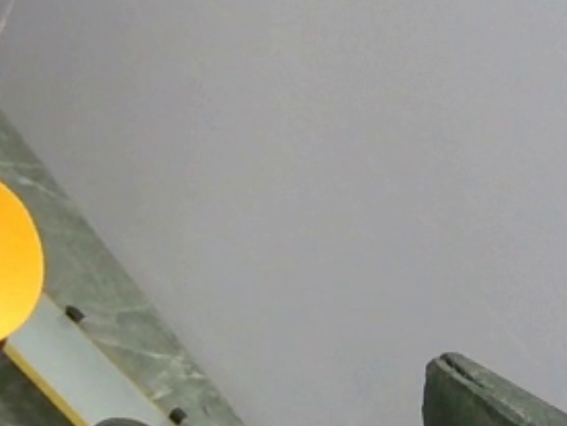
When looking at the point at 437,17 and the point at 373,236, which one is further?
the point at 373,236

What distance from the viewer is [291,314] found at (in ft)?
2.660

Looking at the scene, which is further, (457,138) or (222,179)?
(222,179)

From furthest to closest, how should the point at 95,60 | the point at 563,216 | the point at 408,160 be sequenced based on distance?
1. the point at 95,60
2. the point at 408,160
3. the point at 563,216

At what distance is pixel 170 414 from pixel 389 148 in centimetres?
32.5

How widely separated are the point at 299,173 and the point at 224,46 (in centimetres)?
15.0

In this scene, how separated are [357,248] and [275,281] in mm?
102

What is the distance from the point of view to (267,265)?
0.819 meters

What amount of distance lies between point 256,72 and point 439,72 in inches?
7.26

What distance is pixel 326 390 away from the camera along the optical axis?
80.2 cm

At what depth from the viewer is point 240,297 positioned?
2.767 ft

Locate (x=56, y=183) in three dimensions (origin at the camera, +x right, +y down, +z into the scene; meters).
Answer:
(-0.277, -0.036, 0.967)

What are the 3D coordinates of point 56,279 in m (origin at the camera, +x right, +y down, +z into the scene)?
(-0.245, 0.072, 0.849)

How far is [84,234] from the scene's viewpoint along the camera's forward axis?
3.058 ft

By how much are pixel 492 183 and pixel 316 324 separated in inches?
8.84

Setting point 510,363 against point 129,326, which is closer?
point 510,363

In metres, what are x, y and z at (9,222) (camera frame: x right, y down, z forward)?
(-0.110, 0.004, 0.315)

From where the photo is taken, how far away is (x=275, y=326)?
2.705 feet

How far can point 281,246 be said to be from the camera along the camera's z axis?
80.6 cm

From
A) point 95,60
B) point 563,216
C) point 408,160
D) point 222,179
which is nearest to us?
point 563,216

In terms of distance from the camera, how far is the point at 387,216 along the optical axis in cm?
73.9

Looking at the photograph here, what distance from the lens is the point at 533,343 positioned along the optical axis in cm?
68.2

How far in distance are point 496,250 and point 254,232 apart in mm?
246
